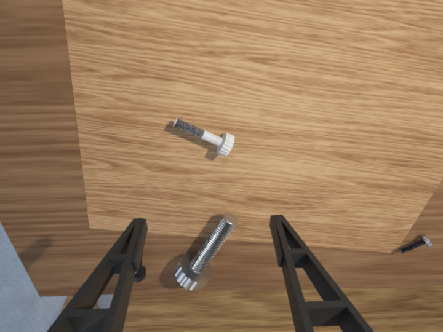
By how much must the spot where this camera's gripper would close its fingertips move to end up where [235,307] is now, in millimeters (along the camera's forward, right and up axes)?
(524, 37, -284)

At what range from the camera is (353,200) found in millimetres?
308

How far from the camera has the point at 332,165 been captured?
0.935ft

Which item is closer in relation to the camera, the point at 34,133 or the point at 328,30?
the point at 328,30

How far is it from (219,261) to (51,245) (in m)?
0.184

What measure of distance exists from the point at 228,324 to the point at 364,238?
420mm

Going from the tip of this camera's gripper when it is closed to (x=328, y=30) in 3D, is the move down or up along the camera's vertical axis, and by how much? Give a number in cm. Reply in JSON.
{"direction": "up", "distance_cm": 12.6}

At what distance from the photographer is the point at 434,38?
0.227 metres

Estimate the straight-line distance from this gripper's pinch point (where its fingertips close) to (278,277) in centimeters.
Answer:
25.7

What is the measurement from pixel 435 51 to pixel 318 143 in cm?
10.8

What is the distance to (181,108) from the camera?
251 millimetres

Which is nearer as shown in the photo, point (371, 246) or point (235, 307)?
point (371, 246)

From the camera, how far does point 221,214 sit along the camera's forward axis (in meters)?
0.313

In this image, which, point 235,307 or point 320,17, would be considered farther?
point 235,307

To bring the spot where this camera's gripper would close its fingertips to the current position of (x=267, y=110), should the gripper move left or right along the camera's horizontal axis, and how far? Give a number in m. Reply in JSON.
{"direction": "right", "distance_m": 0.044}

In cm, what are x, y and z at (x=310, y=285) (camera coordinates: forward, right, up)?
(38.0, 11.0, -14.9)

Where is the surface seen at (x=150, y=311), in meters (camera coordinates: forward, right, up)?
(0.667, -0.156, -0.317)

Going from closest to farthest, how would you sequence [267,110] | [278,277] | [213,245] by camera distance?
1. [267,110]
2. [213,245]
3. [278,277]

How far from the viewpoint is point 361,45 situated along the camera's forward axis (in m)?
0.228

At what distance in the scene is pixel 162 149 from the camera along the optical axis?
0.271 meters

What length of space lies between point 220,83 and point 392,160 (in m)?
0.176

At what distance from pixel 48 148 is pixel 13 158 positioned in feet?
0.115

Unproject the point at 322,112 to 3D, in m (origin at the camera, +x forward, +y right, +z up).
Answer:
(0.256, 0.085, 0.045)

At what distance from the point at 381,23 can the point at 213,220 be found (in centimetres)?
22.4

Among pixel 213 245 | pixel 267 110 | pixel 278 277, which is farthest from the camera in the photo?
pixel 278 277

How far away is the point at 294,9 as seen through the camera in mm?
214

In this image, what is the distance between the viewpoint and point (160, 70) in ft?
0.768
